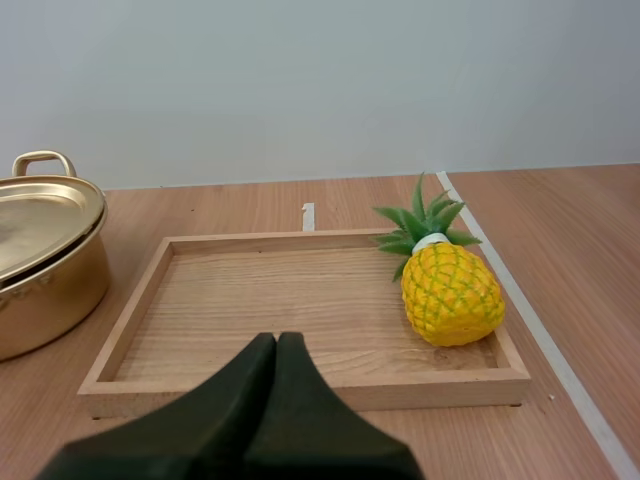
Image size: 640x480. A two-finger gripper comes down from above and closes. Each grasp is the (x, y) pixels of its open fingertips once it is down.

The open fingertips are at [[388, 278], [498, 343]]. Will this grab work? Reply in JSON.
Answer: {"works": true}

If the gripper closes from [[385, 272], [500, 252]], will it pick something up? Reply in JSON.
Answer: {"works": true}

